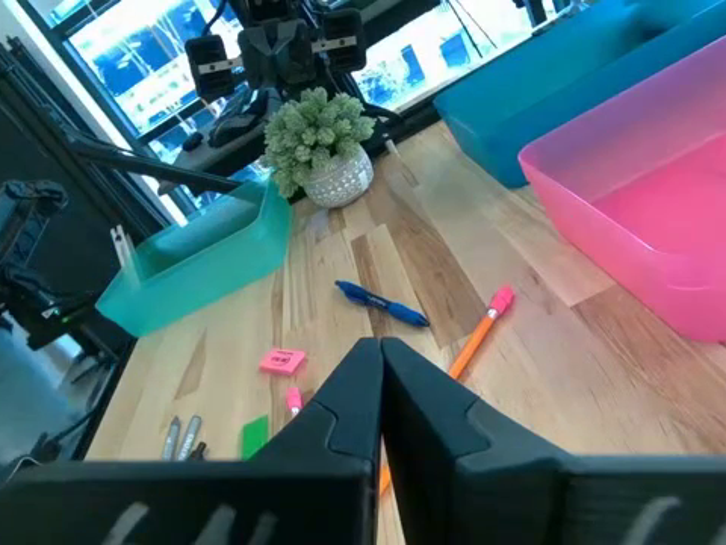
In the camera image, which side of the pencil at pixel (501, 300), right or left, is the one farther from the gripper?
1: left
2: right
2
If the green eraser at pixel (256, 429) is pushed straight away from the pencil at pixel (501, 300), which way does the green eraser at pixel (256, 429) slide in the image, left or right?
1: left
2: right
1
